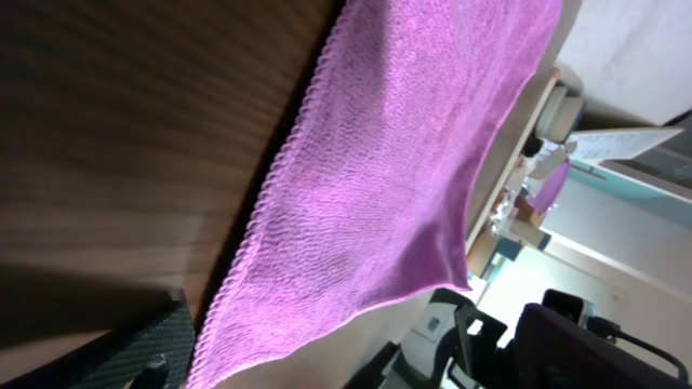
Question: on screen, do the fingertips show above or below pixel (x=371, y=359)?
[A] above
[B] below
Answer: A

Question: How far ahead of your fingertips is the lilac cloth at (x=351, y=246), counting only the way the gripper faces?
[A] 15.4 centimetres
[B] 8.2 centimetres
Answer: B

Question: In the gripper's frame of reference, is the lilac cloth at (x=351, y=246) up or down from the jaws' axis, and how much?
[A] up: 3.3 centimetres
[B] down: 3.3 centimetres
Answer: B

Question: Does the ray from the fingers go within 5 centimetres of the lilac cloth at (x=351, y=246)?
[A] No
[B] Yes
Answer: B

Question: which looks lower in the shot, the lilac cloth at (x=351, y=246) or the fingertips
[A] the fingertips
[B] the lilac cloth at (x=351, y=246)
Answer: A

